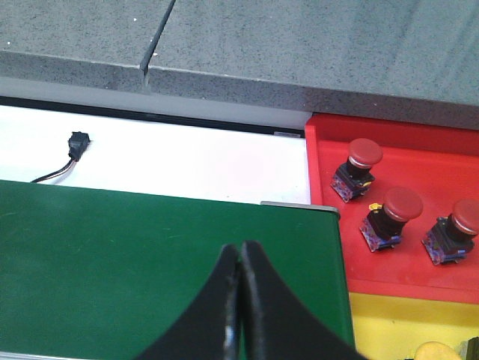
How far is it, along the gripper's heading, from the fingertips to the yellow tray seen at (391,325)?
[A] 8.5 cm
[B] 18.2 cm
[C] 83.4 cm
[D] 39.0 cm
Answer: [B]
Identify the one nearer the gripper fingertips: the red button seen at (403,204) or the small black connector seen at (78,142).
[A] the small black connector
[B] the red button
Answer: [B]
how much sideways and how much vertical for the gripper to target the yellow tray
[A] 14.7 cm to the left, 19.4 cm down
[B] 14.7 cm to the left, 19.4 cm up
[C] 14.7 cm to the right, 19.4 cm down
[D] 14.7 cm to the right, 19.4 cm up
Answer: [C]
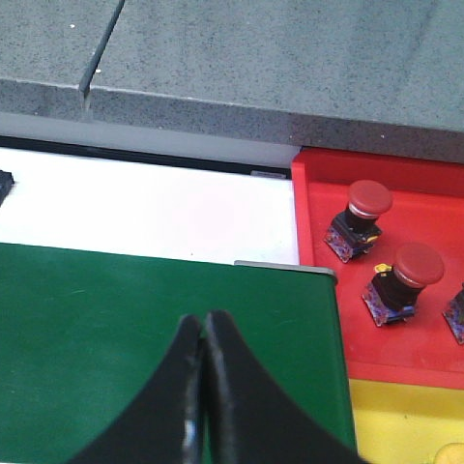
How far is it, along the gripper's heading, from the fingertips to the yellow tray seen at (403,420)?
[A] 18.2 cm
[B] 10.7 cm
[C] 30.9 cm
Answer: [A]
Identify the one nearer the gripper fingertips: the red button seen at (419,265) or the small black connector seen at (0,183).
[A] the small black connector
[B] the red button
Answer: [B]
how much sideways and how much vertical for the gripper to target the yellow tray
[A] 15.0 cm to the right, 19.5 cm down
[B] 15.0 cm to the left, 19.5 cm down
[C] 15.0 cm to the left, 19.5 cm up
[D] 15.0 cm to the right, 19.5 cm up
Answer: [A]
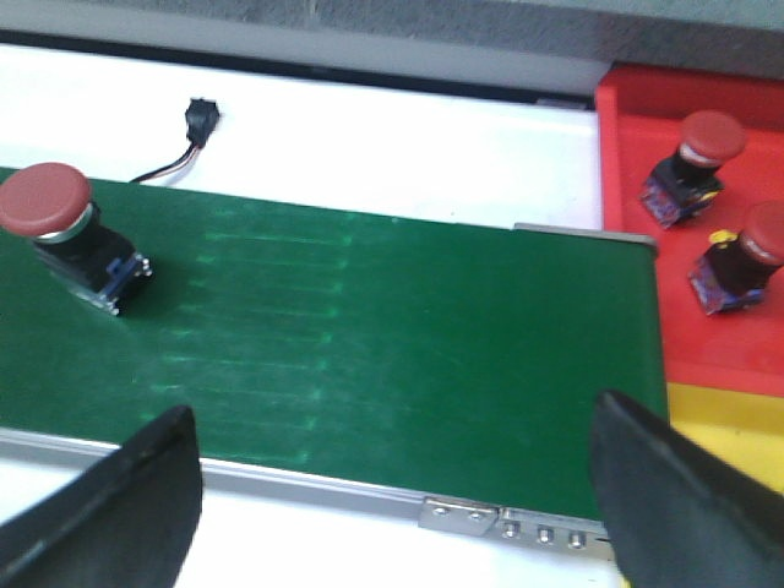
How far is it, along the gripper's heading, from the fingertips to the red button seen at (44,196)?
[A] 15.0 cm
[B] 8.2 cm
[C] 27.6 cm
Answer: [A]
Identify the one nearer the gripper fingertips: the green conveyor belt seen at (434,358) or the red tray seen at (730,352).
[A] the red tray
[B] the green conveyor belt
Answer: [B]
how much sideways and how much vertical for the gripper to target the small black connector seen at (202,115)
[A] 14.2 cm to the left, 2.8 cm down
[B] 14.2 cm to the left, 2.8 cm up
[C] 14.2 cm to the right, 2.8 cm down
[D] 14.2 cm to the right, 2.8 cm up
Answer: [B]
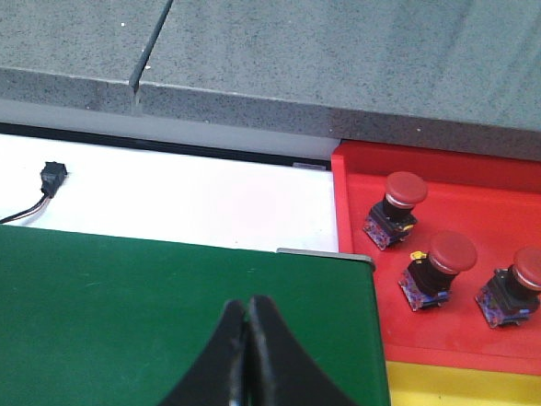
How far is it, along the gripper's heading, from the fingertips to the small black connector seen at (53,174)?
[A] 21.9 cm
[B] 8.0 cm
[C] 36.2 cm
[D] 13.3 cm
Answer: [C]
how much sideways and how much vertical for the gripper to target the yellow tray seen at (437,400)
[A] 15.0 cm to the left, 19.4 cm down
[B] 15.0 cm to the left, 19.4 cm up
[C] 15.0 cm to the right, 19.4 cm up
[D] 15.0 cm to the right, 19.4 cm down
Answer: [D]
